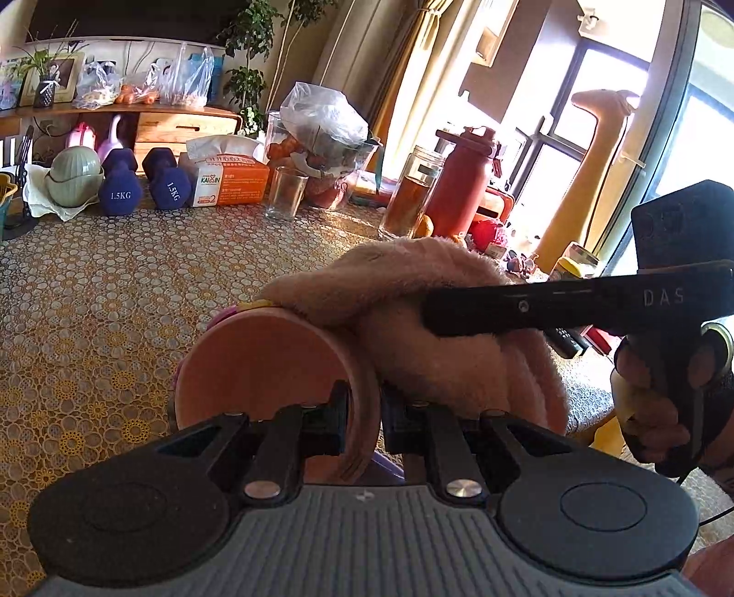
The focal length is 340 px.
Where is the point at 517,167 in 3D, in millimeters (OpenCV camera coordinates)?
(1310, -1173, 2544)

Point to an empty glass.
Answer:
[287, 193]

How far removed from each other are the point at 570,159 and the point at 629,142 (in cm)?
168.5

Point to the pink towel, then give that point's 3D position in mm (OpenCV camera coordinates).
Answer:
(458, 348), at (34, 15, 119)

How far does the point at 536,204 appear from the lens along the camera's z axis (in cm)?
258.8

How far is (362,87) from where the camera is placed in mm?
1488

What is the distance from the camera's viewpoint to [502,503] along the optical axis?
5.2 cm

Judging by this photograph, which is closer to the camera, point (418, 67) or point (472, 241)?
point (472, 241)

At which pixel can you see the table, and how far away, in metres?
[92,299], 0.238 metres

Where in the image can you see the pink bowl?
(261, 367)

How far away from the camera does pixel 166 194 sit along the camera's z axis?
390mm

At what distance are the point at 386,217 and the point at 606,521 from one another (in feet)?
1.854

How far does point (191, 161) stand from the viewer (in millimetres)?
415

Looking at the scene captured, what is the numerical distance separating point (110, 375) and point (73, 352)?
42 mm

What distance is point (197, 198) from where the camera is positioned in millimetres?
430

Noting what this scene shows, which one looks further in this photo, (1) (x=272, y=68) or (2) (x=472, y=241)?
(1) (x=272, y=68)

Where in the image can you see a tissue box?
[227, 182]

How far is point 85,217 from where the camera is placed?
325 mm

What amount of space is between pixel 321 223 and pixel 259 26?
1377mm

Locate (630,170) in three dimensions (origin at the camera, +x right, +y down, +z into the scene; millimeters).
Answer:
(1012, -513, 932)

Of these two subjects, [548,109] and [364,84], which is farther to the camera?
[548,109]

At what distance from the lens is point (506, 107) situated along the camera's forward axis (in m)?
1.962
